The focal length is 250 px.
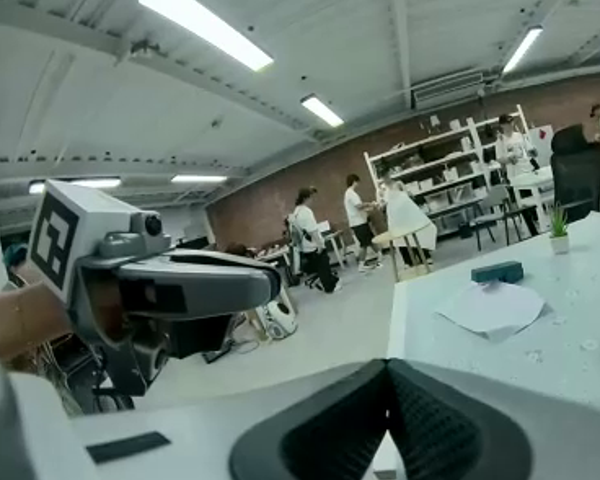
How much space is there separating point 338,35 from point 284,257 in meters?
3.804

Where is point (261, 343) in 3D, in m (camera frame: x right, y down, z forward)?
(-0.489, 1.199, 2.865)

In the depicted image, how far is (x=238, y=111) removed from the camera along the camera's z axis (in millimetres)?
3540

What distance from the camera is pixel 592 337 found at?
0.534 feet

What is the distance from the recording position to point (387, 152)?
435.7 cm

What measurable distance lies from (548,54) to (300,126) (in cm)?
493.0

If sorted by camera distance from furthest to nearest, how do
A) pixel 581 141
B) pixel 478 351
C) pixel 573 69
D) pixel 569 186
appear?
pixel 573 69
pixel 569 186
pixel 581 141
pixel 478 351

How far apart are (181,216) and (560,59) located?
8.906 metres

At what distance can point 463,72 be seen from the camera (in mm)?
3110

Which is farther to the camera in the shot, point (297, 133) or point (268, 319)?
point (297, 133)

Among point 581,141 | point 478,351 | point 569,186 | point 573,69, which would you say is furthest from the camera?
point 573,69

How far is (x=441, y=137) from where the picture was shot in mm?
3779

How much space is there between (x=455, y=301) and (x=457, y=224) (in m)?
4.128

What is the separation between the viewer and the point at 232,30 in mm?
1531

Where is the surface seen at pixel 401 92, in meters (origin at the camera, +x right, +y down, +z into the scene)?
(1.626, -2.635, 3.653)

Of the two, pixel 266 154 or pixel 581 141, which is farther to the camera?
pixel 266 154

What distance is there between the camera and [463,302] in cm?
43.4

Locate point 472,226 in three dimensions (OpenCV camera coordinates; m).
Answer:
(2.879, -0.247, 3.460)

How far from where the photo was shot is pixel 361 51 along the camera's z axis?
102.39 inches

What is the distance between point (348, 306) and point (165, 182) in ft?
14.914

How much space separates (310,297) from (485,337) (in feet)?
12.098

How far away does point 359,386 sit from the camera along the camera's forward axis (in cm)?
8.3
